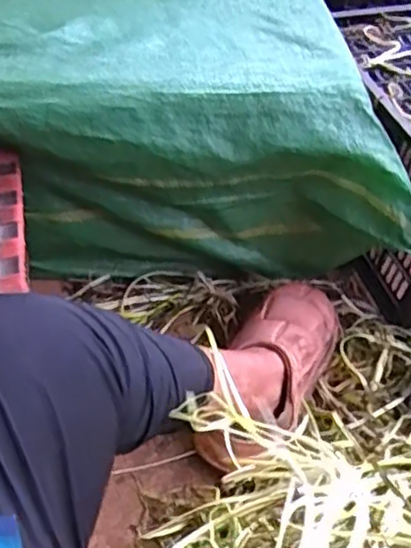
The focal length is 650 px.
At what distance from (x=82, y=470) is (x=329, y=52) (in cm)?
55.0

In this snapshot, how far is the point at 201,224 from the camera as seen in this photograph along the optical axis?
83.2 cm

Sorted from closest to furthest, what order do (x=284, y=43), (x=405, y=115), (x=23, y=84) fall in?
(x=23, y=84), (x=284, y=43), (x=405, y=115)

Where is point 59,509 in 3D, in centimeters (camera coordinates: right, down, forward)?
(-10.2, 16.5, 44.3)

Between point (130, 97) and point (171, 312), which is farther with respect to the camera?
point (171, 312)

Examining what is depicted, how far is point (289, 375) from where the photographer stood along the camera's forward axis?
2.469 ft

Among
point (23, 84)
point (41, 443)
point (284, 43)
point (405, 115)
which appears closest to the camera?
point (41, 443)

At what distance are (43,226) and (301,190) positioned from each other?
327 mm

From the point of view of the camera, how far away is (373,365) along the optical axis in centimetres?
85.0

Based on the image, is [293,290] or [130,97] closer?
[130,97]

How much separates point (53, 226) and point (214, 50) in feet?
0.962

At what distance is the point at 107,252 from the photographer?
35.07 inches

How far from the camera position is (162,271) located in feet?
3.036

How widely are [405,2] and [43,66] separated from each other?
64.2 cm

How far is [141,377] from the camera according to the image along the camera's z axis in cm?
53.0

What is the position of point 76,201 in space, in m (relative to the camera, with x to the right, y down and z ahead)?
(-0.160, -0.090, 0.796)

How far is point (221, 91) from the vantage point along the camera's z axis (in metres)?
0.710

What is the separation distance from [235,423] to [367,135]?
363mm

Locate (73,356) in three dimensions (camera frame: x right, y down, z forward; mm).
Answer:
(-92, 58, 444)

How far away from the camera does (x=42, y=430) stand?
0.430 meters

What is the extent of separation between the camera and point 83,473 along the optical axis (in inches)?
17.93

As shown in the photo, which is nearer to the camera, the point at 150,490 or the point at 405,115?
the point at 150,490
